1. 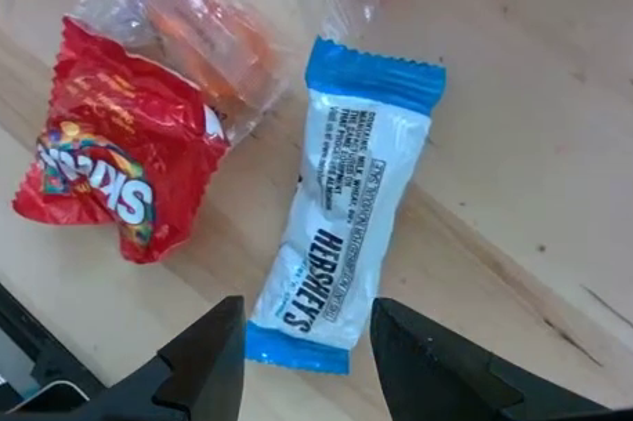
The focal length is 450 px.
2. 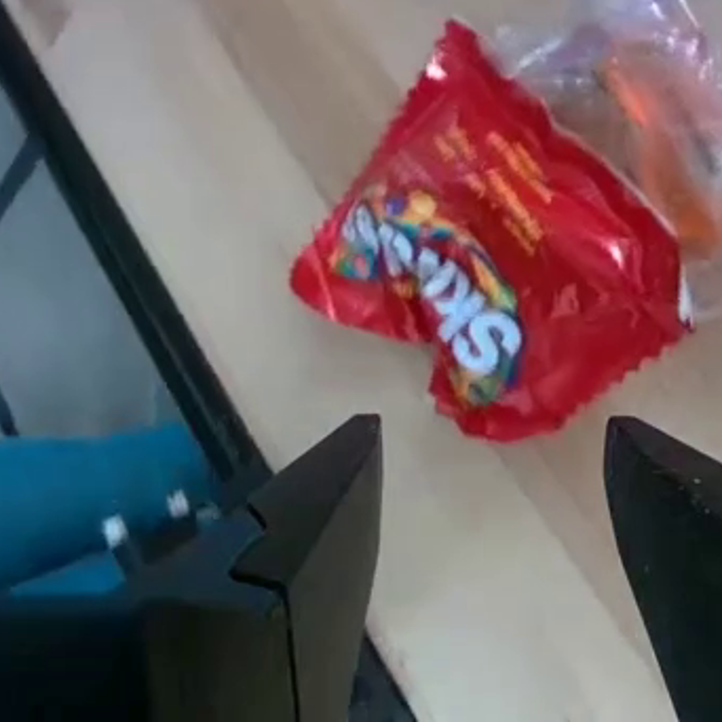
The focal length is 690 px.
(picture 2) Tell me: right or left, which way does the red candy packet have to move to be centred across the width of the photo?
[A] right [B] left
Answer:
B
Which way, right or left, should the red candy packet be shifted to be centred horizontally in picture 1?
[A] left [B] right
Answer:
B
